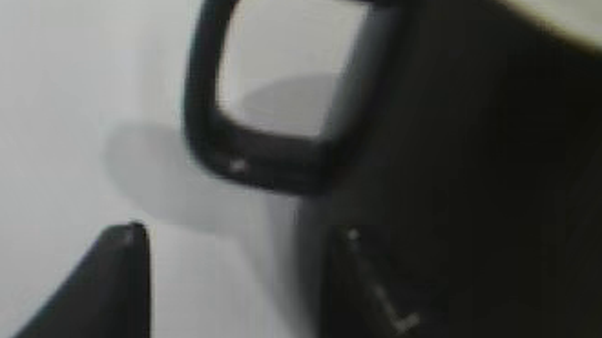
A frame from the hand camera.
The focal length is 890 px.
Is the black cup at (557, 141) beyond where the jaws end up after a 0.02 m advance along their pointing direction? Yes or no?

No

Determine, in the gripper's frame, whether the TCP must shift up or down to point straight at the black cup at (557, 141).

Up

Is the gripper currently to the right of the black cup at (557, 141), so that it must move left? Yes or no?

No

